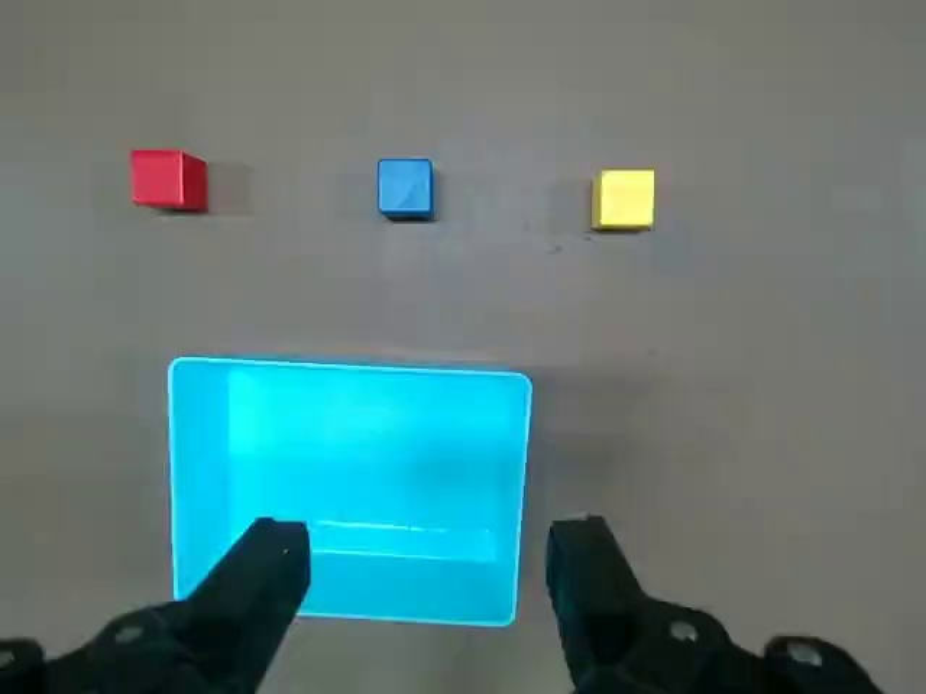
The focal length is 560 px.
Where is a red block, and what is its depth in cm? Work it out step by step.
Pixel: (170, 180)
Opposite edges: (169, 149), (169, 210)
Size in the image = 210 − 149 = 61 px
Real size ≈ 5.5 cm
Distance = focal length × real size / size in the image = 560 × 5.5 / 61 = 50.5 cm
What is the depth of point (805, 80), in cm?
54.4
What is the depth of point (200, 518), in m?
0.557
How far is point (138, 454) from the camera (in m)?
0.605
